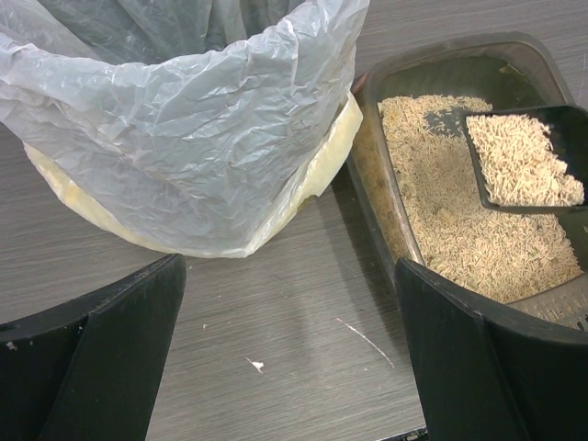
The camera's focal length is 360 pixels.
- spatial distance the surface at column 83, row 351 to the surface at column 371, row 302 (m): 0.351
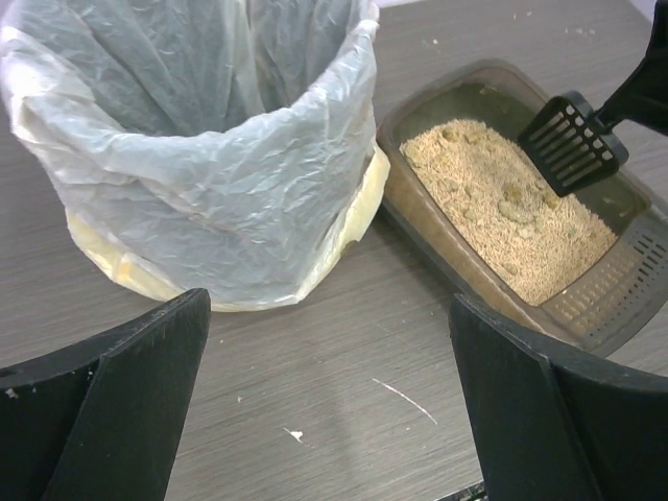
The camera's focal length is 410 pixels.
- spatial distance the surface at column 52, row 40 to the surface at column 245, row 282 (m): 0.217
